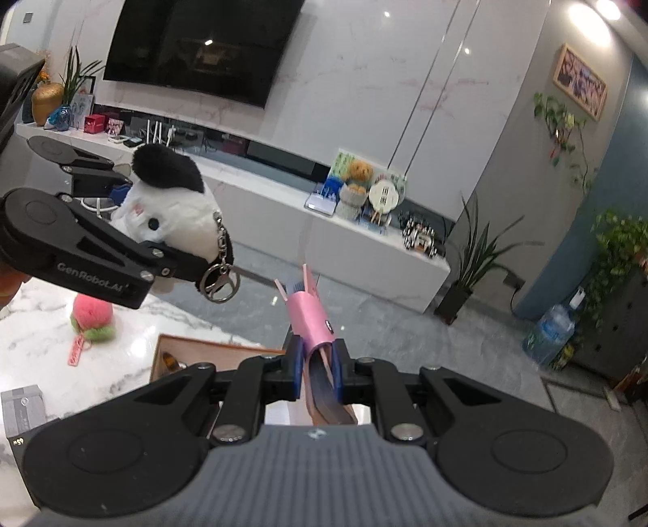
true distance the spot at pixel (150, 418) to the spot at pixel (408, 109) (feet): 5.4
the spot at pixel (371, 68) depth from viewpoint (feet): 4.2
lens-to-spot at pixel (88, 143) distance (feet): 4.6
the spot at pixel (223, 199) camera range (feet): 4.9
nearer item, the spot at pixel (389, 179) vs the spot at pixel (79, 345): spot at pixel (79, 345)
